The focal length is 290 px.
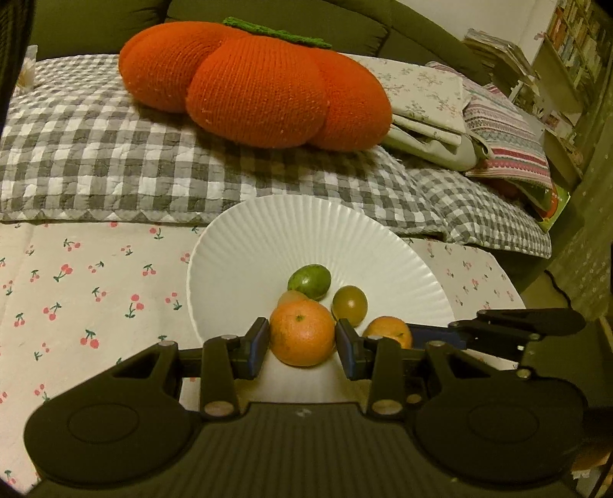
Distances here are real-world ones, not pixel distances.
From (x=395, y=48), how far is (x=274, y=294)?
81.5cm

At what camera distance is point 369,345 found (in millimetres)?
111

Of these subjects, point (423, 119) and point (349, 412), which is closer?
point (349, 412)

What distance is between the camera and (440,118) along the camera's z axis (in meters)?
0.434

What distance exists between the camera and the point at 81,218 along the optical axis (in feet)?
0.613

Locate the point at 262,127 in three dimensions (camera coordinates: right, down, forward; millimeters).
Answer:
(-34, -109, 220)

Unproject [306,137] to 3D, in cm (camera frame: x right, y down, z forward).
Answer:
(0.3, -11.2, 24.9)

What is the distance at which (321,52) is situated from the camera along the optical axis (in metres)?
0.255

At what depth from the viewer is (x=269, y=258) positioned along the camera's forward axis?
22.2cm

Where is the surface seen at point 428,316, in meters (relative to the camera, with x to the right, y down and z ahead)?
(0.105, 0.049, 0.221)

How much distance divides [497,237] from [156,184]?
21.00 inches

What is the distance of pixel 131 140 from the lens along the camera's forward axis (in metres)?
0.208

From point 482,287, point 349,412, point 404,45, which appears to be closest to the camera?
point 349,412

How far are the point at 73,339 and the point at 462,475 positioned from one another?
0.675 ft

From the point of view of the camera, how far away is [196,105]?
0.197 metres

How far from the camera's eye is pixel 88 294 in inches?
6.29

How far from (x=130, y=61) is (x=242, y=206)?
18.8cm

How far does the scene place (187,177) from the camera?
225 millimetres

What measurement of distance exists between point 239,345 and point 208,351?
18mm

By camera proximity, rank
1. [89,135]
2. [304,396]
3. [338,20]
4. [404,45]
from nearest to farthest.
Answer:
[304,396]
[89,135]
[338,20]
[404,45]

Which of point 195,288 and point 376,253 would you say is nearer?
point 195,288

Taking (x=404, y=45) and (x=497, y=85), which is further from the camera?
(x=497, y=85)

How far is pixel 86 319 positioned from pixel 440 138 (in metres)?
0.553
